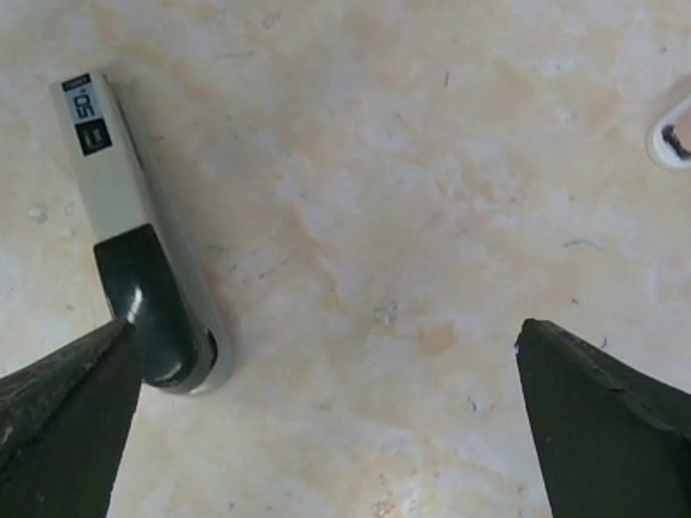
Need to know if the surface at (409, 252) is further from the camera than the surface at (621, 463).
[A] Yes
[B] No
A

Depth of the surface at (2, 389) from the viewer?
[A] 0.184 m
[B] 0.618 m
[C] 0.101 m
[D] 0.337 m
C

Report the point-to-point distance between the surface at (37, 33) and the surface at (441, 166).
[A] 0.386 m
[B] 0.712 m
[C] 1.316 m
[D] 0.209 m
D

Measure how far the surface at (426, 245) and the surface at (69, 26) are from each other.
[A] 0.098 m
[B] 0.068 m
[C] 0.205 m
[D] 0.142 m
C

What is the depth value of the surface at (441, 166)?
[A] 0.324 m
[B] 0.688 m
A

Work out how far the surface at (69, 26) is from the camera's viewpoint.
[A] 1.162 m
[B] 0.618 m
[C] 0.328 m
[D] 0.175 m
C

